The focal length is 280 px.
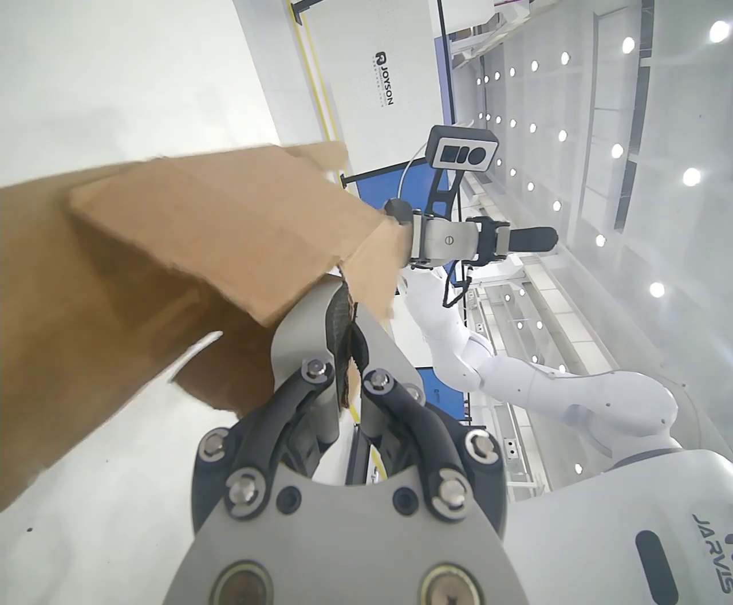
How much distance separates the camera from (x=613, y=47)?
3.583m

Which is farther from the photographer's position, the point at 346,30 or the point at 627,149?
the point at 627,149

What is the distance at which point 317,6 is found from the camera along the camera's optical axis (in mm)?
2135

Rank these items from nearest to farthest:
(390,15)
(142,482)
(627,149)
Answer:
1. (142,482)
2. (390,15)
3. (627,149)

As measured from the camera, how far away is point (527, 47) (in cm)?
524.7

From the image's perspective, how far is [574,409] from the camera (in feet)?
1.495

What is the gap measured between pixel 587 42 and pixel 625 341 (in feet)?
16.475

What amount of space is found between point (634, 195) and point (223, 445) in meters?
6.137

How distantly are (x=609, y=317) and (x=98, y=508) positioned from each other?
21.773 ft

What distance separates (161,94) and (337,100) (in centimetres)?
286.5

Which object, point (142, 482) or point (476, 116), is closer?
point (142, 482)

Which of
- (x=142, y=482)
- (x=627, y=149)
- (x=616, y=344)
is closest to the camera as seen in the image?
(x=142, y=482)

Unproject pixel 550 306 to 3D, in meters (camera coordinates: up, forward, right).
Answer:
(0.029, 5.508, 4.128)

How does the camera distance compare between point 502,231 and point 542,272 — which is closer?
point 502,231

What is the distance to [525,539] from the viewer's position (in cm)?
31.7

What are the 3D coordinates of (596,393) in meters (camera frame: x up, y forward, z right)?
(-0.141, 0.430, 0.408)

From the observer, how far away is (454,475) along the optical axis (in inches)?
2.38

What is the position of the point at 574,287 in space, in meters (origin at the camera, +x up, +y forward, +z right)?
(0.413, 5.384, 4.562)

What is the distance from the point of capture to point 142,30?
0.783 feet

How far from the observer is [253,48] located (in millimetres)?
1540

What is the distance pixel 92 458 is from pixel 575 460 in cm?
630.5

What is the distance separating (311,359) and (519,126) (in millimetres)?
8365

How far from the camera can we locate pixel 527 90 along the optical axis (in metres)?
5.612
